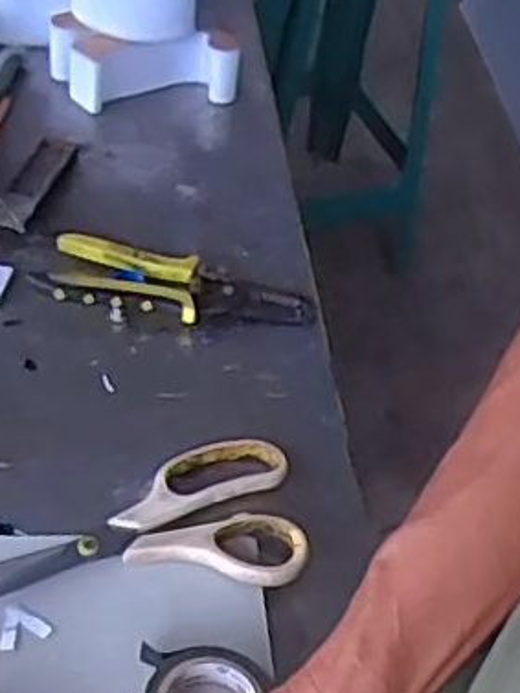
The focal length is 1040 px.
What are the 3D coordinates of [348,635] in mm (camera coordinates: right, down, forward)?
(29, 95, 336)

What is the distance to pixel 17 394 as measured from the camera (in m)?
0.583

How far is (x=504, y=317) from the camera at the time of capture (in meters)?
1.922

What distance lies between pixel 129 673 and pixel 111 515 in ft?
0.282

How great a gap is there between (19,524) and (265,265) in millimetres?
247

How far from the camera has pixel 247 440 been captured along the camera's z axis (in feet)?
1.857

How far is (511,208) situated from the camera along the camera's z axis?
1.973m

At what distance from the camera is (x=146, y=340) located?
628 mm

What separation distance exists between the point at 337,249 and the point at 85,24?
101.3 centimetres

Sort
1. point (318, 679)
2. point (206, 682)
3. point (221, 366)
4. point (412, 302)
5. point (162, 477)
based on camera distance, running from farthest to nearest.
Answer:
1. point (412, 302)
2. point (221, 366)
3. point (162, 477)
4. point (206, 682)
5. point (318, 679)

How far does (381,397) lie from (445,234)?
345 millimetres

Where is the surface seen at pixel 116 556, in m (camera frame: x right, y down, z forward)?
(-0.070, 0.103, 0.499)

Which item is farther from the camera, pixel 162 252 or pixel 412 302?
pixel 412 302

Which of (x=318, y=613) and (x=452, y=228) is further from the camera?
(x=452, y=228)

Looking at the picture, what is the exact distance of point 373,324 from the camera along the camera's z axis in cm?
175.6

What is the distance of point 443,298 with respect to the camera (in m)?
1.846

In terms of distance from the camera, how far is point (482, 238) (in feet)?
6.281

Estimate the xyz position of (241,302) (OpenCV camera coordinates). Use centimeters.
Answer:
(-1.2, -2.7, 64.4)

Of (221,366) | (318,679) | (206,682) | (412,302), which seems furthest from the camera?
(412,302)

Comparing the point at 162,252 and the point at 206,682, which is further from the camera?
the point at 162,252

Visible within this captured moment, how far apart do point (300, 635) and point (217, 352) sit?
0.195m

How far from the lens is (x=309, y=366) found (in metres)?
0.632

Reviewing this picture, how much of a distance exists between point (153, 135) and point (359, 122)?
4.234ft
